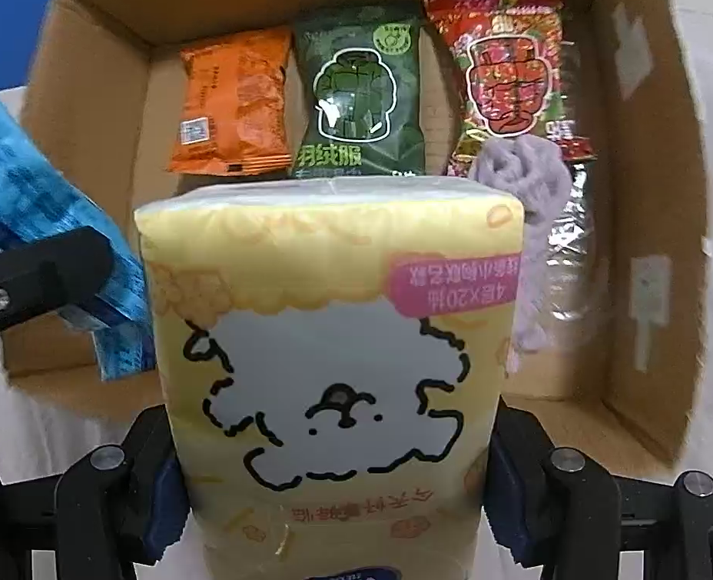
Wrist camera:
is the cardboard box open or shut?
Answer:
open
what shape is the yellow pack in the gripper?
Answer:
rectangular block
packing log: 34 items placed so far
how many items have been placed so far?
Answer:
34 items have been placed so far.
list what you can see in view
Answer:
A yellow tissue pack, a cardboard box, orange, green and red packets, a pale purple cloth-like item, a blue patterned item and black gripper parts.
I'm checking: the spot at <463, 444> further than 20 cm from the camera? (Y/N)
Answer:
N.
